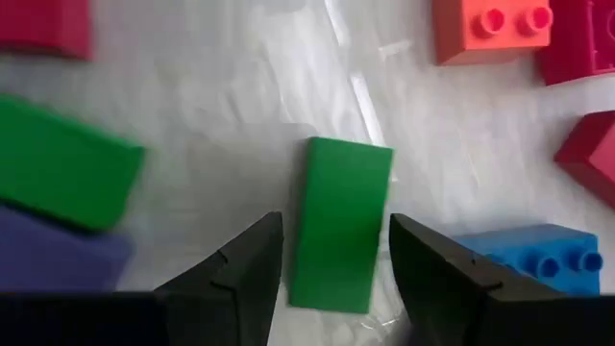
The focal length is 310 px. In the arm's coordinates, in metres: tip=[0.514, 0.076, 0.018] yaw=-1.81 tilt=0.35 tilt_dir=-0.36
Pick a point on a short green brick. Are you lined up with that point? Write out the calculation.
Short green brick: pixel (338, 221)
Where the gripper would land: (335, 223)
Gap right in the image ≈ 0.001 m
Gap up in the image ≈ 0.000 m
Image right, in the arm's axes = (cos(yaw), sin(yaw)) = (cos(-1.81), sin(-1.81)) = (-0.237, -0.972)
Image up, in the arm's axes = (-sin(yaw), cos(yaw)) = (0.972, -0.237)
Move = gap right × image right + gap up × image up = 0.001 × (-0.237, -0.972) + 0.000 × (0.972, -0.237) = (0.000, -0.001) m
Goal = tip + move = (0.514, 0.076) + (0.000, -0.001) = (0.514, 0.075) m
Length of the move = √(0.000² + (-0.001)²) = 0.001 m
Lined up (within 0.02 m)? 0.001 < 0.02, so yes
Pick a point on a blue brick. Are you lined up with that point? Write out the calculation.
Blue brick: pixel (524, 255)
Where the gripper would land: (335, 223)
Gap right in the image ≈ 0.071 m
Gap up in the image ≈ -0.013 m
Image right, in the arm's axes = (cos(yaw), sin(yaw)) = (cos(-1.81), sin(-1.81)) = (-0.237, -0.972)
Image up, in the arm's axes = (-sin(yaw), cos(yaw)) = (0.972, -0.237)
Move = gap right × image right + gap up × image up = 0.071 × (-0.237, -0.972) + (-0.013) × (0.972, -0.237) = (-0.029, -0.066) m
Goal = tip + move = (0.514, 0.076) + (-0.029, -0.066) = (0.485, 0.010) m
Length of the move = √((-0.029)² + (-0.066)²) = 0.072 m
Lined up (within 0.02 m)? 0.072 ≥ 0.02, so no
